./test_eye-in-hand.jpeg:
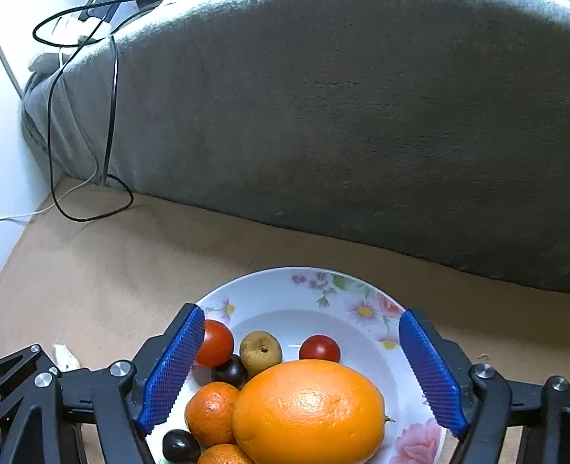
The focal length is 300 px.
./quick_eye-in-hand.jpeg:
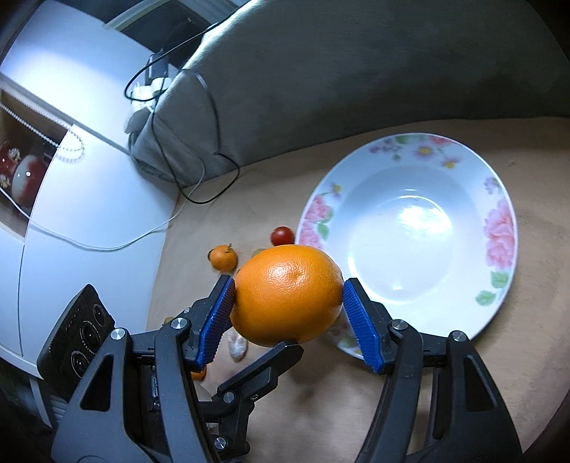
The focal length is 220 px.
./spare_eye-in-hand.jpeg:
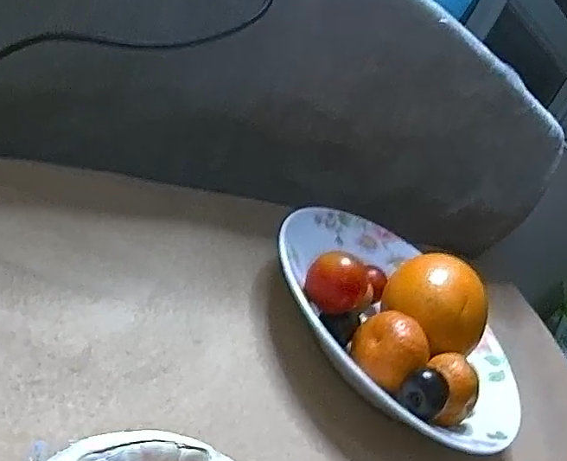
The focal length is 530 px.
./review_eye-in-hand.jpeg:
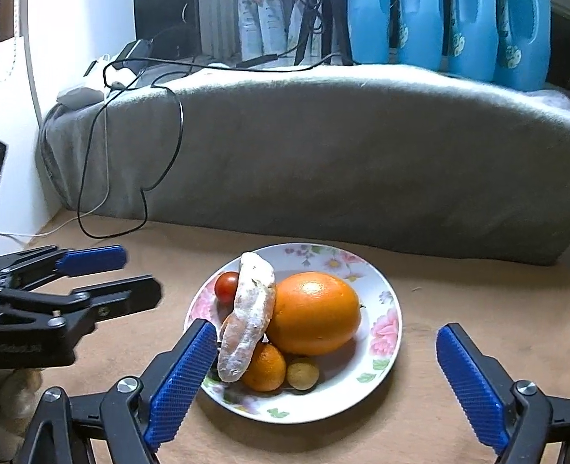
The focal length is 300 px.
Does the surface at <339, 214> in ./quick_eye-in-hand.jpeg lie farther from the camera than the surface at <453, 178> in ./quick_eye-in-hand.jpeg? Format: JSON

{"value": true}

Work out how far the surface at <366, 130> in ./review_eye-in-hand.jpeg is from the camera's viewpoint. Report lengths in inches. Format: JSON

{"value_in": 9.9}

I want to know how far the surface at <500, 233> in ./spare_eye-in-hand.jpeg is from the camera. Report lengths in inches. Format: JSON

{"value_in": 21.4}

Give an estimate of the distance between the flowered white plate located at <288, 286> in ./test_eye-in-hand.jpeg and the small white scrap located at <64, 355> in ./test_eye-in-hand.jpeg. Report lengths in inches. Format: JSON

{"value_in": 8.7}

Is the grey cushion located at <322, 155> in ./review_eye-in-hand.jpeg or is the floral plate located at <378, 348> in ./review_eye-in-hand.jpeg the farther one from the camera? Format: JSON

{"value": "grey cushion"}

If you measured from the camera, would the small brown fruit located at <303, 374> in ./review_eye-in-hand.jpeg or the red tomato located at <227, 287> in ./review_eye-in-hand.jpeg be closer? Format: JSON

{"value": "small brown fruit"}

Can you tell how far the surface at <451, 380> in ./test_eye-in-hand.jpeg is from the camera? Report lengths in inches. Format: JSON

{"value_in": 2.6}

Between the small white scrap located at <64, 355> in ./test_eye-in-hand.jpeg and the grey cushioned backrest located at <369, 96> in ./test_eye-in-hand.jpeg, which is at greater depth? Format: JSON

{"value": "small white scrap"}

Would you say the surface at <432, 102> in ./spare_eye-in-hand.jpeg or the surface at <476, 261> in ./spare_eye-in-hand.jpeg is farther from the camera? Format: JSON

{"value": "surface at <476, 261> in ./spare_eye-in-hand.jpeg"}

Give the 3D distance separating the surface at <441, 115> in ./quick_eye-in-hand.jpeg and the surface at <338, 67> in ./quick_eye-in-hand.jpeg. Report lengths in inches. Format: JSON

{"value_in": 4.5}

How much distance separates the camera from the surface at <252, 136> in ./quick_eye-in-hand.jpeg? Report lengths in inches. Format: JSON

{"value_in": 11.3}

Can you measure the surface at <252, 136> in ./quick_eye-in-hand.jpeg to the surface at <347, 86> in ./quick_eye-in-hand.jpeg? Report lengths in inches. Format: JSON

{"value_in": 6.2}

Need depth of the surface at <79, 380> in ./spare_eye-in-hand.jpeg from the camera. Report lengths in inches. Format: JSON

{"value_in": 6.7}

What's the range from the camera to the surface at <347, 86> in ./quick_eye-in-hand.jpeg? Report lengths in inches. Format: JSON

{"value_in": 6.8}

